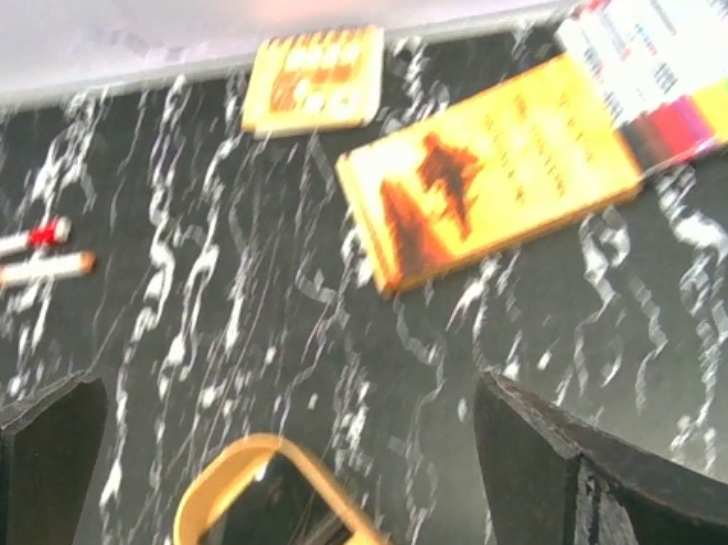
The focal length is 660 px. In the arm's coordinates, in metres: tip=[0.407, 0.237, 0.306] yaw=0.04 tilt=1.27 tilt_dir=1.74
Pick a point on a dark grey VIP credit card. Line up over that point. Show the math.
Dark grey VIP credit card: at (276, 535)
Going straight down, the gripper lands at: (486, 495)
Gap right in the image ≈ -0.128 m
Gap up in the image ≈ -0.021 m
Image right, in the arm's axes = (cos(yaw), sin(yaw)) = (cos(0.04), sin(0.04)) = (0.999, 0.040)
Image up, in the arm's axes = (-sin(yaw), cos(yaw)) = (-0.040, 0.999)
Move = gap right × image right + gap up × image up = -0.128 × (0.999, 0.040) + (-0.021) × (-0.040, 0.999) = (-0.127, -0.026) m
Target = tip + move = (0.407, 0.237) + (-0.127, -0.026) = (0.280, 0.211) m
Distance to move = √((-0.127)² + (-0.026)²) = 0.130 m
Lined up already (within 0.02 m)? 0.130 ≥ 0.02, so no
